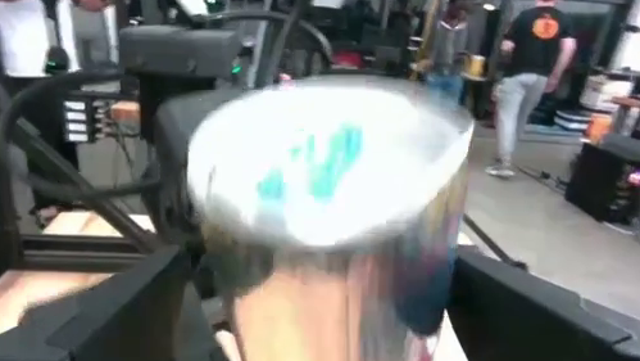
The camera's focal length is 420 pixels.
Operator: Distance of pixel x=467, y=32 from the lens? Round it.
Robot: It's 405 cm away.
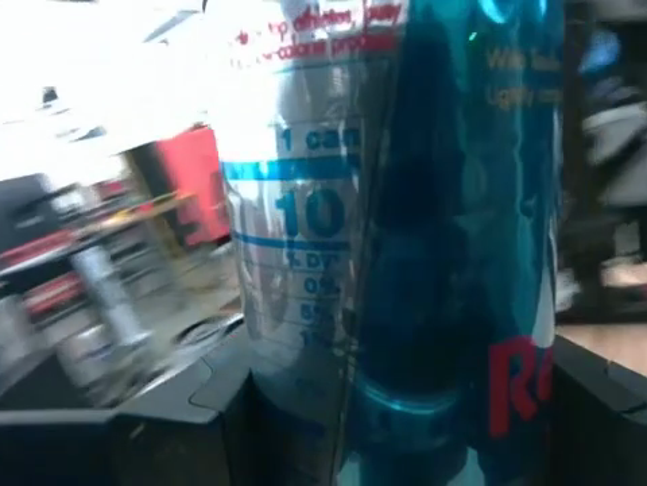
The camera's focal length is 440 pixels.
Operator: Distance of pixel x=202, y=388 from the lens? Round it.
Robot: It's 6 cm away.
